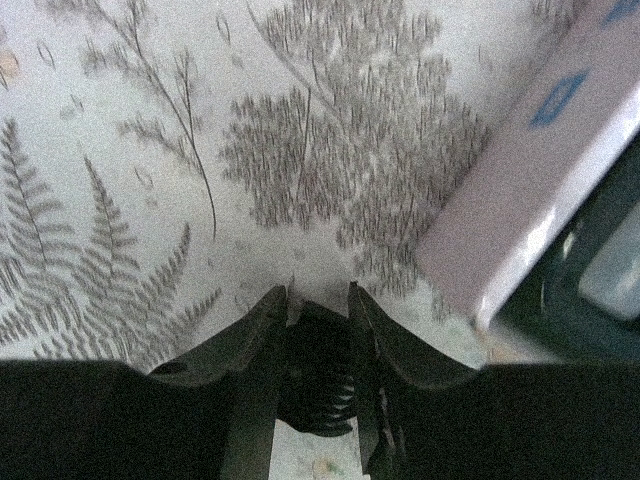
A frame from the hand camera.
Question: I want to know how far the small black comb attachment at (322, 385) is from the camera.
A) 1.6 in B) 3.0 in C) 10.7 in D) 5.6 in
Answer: D

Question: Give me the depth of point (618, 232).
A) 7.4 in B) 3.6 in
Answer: B

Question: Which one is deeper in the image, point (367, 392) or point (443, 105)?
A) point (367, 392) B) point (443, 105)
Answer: B

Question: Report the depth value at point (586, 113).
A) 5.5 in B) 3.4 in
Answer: B

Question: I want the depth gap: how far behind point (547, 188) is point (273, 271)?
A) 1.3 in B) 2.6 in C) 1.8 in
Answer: B

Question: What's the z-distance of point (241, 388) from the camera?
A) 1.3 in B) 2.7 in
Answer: B

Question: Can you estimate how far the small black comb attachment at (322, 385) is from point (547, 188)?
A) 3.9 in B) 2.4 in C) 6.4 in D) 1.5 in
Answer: A

